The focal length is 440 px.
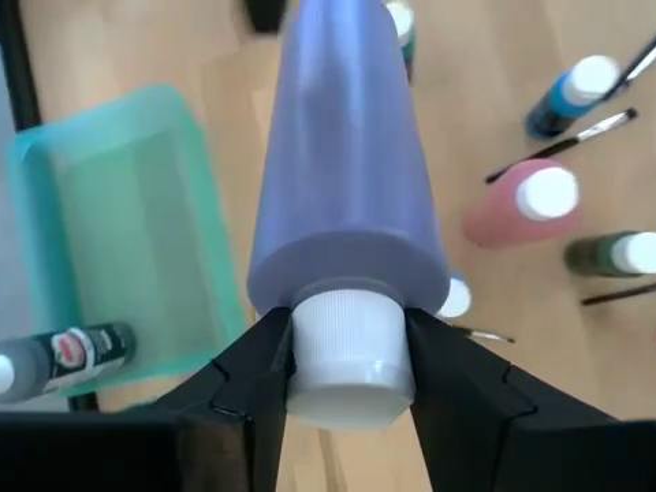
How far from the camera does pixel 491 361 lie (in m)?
0.077

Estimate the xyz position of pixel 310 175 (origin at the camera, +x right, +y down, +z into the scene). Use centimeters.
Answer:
(-0.4, -1.7, 11.0)

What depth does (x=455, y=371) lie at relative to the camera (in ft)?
0.246

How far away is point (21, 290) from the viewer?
1.391 metres

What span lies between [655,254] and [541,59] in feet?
0.684

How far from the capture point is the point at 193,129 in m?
0.440

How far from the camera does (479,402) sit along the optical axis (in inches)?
2.66

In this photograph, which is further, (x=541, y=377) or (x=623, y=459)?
(x=541, y=377)

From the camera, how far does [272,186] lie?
117 mm

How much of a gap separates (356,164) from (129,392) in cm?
43.3

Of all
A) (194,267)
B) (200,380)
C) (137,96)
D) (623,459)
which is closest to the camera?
(623,459)

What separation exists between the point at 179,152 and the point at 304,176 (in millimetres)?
382

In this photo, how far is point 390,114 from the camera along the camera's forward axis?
0.127 m

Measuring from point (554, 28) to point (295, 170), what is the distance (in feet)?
1.322

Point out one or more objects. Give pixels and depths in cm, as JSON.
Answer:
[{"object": "ribbed white cap", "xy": [343, 358], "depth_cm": 8.4}, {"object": "dark bottle", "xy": [41, 361], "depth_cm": 32.3}]

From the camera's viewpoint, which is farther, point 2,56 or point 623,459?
point 2,56

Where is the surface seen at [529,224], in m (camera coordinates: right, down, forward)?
(0.117, -0.012, 0.263)

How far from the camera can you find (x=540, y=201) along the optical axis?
0.805 ft
